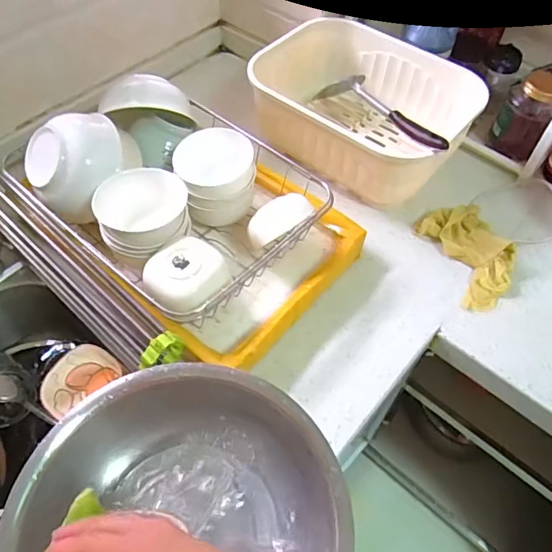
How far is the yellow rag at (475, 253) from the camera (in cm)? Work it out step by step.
Edges: (430, 211), (492, 309)
Actual size ≈ 16.8 cm
Size in the image = √((492 − 430)² + (309 − 211)²) = 116 px
Focal length ≈ 480 px
Distance from the camera = focal length × actual size / size in the image = 480 × 16.8 / 116 = 69.5 cm
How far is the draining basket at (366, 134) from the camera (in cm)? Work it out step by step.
Edges: (256, 52), (443, 164)
Actual size ≈ 35.8 cm
Size in the image = √((443 − 256)² + (164 − 52)²) = 218 px
Distance from the camera = focal length × actual size / size in the image = 480 × 35.8 / 218 = 78.8 cm
